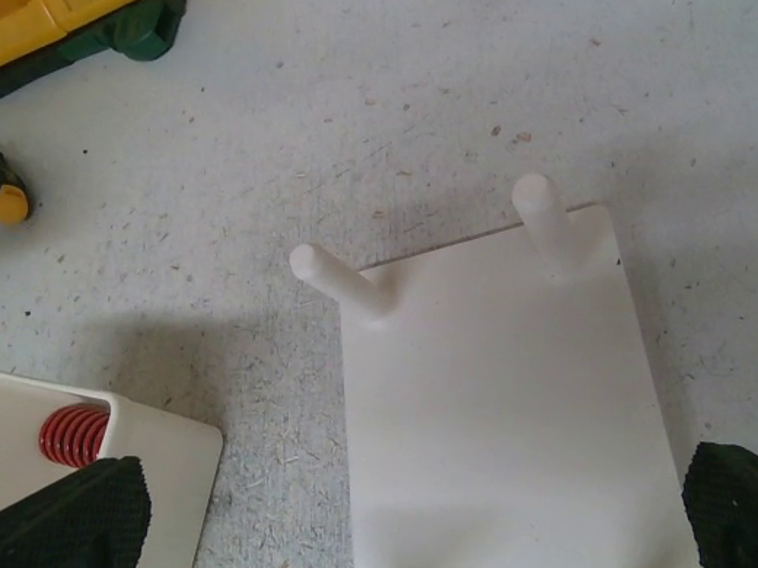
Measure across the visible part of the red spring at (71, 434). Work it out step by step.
Real span ≈ 2.9 cm
Edge pixels: (63, 464), (80, 405)
Span in pixels = sqrt((80 - 63)^2 + (464 - 405)^2) = 61 px
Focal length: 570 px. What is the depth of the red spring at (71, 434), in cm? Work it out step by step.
Distance from the camera = focal length * real span / span in pixels = 570 * 2.9 / 61 = 27.1 cm
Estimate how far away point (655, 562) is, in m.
0.175
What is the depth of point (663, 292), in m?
0.213
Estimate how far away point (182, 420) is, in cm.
25.0
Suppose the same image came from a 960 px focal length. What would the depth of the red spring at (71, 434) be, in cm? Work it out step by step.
Distance from the camera = focal length * real span / span in pixels = 960 * 2.9 / 61 = 45.6 cm
